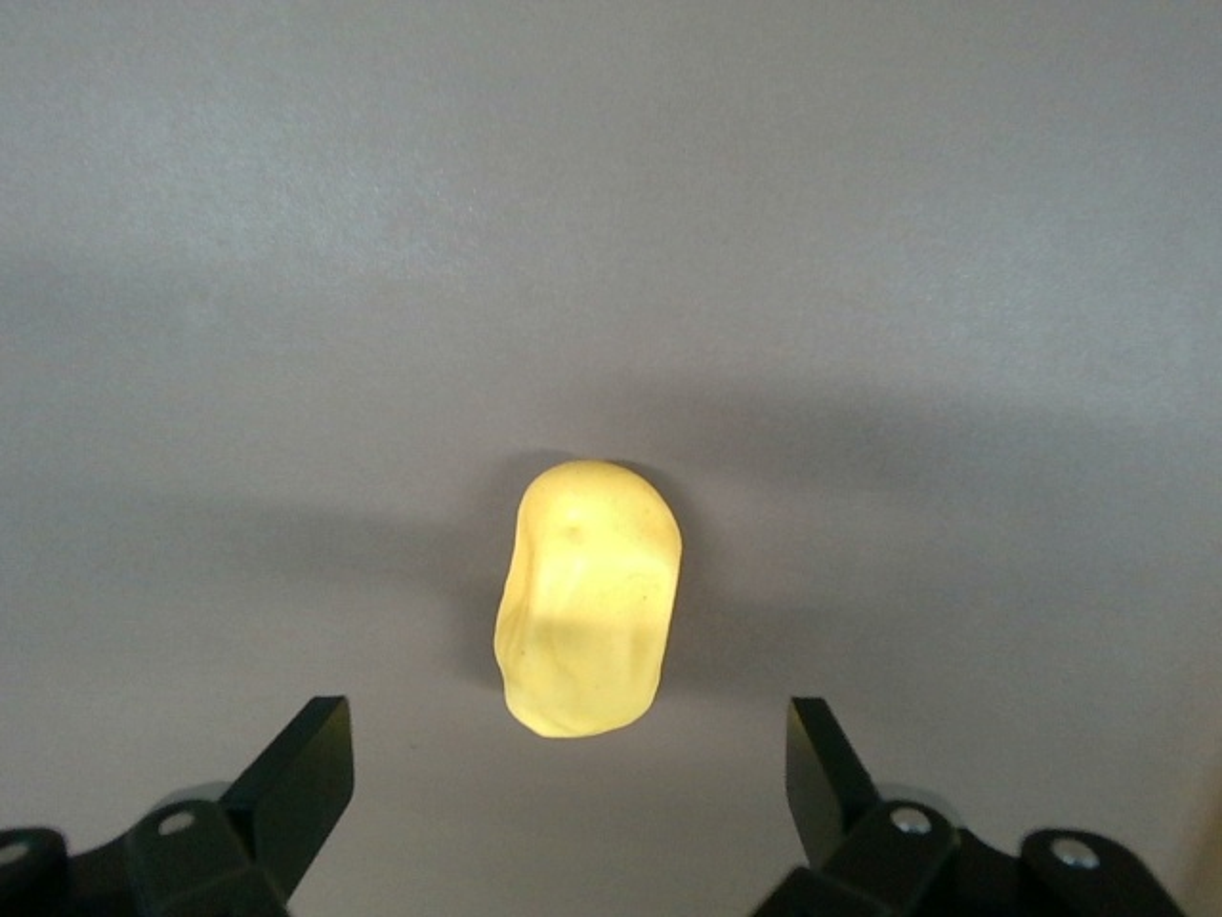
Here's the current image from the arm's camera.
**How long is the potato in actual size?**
The span of the potato along its longest direction is 0.090 m.

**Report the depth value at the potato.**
The potato appears at a camera distance of 0.227 m.

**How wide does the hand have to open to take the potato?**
A gripper closing on the potato needs an opening of about 0.056 m.

